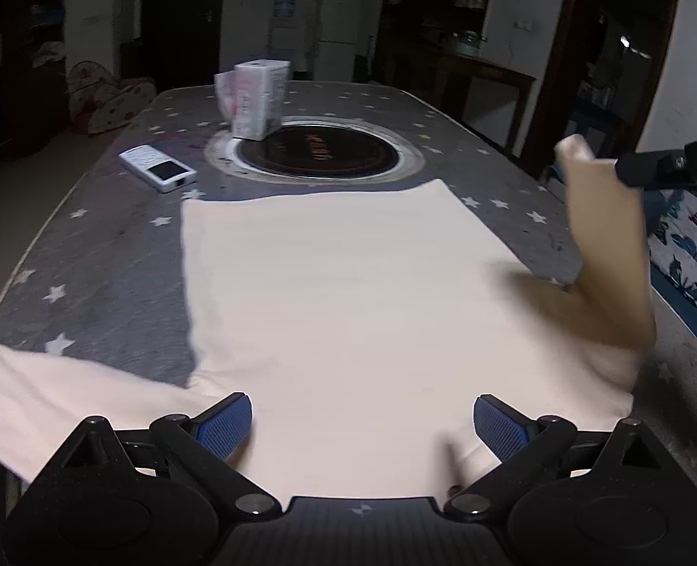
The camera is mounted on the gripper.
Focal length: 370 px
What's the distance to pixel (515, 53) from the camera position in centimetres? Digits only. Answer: 216.1
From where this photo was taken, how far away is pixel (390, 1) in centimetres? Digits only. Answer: 371.4
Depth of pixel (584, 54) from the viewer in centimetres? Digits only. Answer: 182.6
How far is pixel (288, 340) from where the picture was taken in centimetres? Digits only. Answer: 22.4
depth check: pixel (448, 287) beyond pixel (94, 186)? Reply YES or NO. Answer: NO
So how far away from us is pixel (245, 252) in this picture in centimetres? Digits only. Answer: 28.4
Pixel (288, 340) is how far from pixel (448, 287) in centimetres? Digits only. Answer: 13.2
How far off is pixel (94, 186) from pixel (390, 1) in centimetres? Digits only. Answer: 490.3
